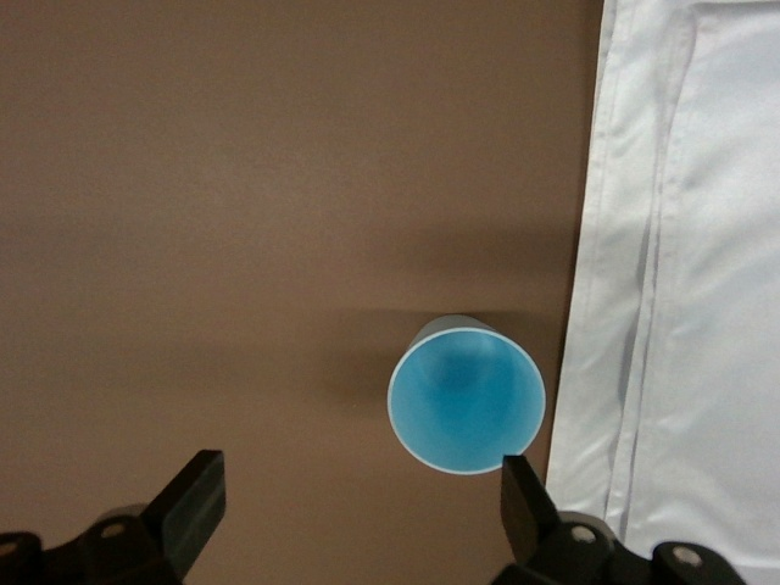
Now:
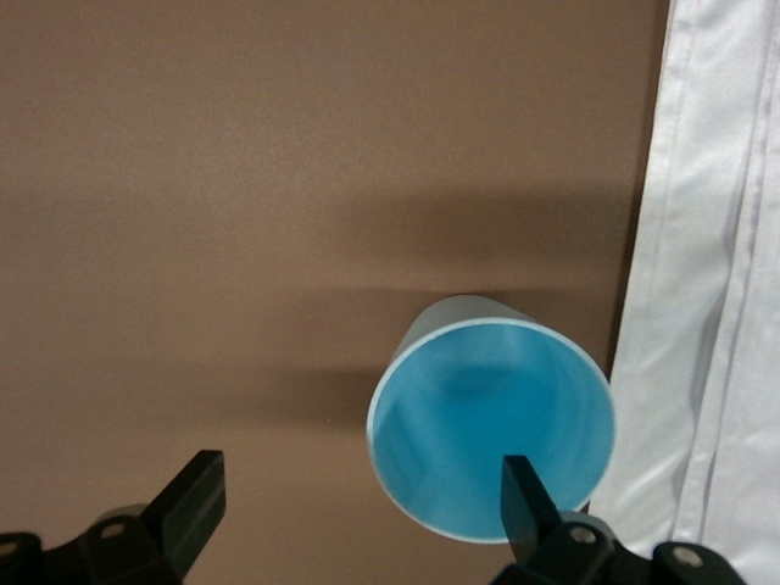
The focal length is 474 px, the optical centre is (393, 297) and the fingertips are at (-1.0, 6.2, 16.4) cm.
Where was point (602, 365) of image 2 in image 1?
[551, 367]
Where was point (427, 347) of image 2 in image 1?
[427, 346]
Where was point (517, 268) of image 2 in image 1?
[491, 295]
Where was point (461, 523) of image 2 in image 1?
[450, 465]
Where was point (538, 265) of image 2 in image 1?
[506, 293]
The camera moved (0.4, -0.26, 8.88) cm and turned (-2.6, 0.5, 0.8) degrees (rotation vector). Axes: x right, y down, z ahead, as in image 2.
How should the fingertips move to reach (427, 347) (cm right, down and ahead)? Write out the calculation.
Same point in image 1: (427, 346)
Lens distortion: small, but the point shifts too little to triangulate reliably
Depth by eye ≈ 22.5 cm
Right of the camera = (x - centre x) * depth / focal length = (427 - 393) * 22.5 / 474 = 1.6 cm
Down from the camera = (y - centre y) * depth / focal length = (347 - 297) * 22.5 / 474 = 2.4 cm
From the fingertips = (right, down, depth) - fingertips = (1.6, 2.4, 22.5) - (-1.0, 6.2, 16.4) = (2.6, -3.8, 6.1) cm
Would closing now pinch that exact spot? no
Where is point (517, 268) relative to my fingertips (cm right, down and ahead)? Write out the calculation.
Same point in image 1: (491, 295)
Lens distortion: small
With the camera's turn undone = (491, 295) rotated by (2.6, -0.5, -0.8) degrees = (487, 272)
Parallax in x = 487 - 517 = -30 px
Pixels from centre = 487 - 393 = 94 px
Depth = (focal length * move right - pixels from centre * move ahead) / parallax = (474 * 0.4 - 94 * 8.88) / (-30) = (189.6 - 834.72) / (-30) = -645.12 / (-30) = 21.5 cm
Right of the camera = (x - centre x) * depth / focal length = (517 - 393) * 21.5 / 474 = 5.6 cm
Down from the camera = (y - centre y) * depth / focal length = (268 - 297) * 21.5 / 474 = -1.3 cm
From the fingertips = (right, down, depth) - fingertips = (5.6, -1.3, 21.5) - (-1.0, 6.2, 16.4) = (6.6, -7.5, 5.1) cm
Would closing now pinch that exact spot? no
